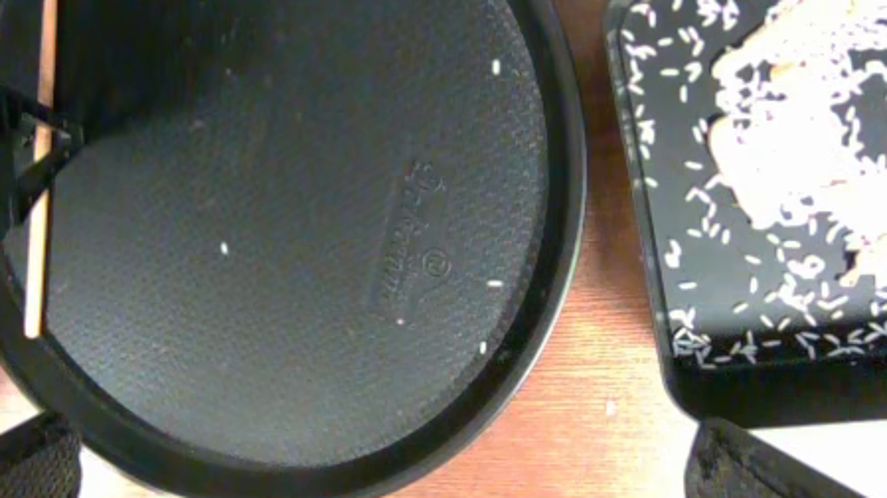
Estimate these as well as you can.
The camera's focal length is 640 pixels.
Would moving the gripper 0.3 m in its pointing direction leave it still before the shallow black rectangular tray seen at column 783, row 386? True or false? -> False
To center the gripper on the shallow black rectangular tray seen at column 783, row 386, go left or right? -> Measured against the claw, the shallow black rectangular tray seen at column 783, row 386 lies right.
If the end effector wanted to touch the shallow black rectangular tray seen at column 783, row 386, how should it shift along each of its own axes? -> In gripper coordinates, the offset from the fingertips to the shallow black rectangular tray seen at column 783, row 386 is 0.168 m to the right, 0.104 m down and 0.142 m forward.
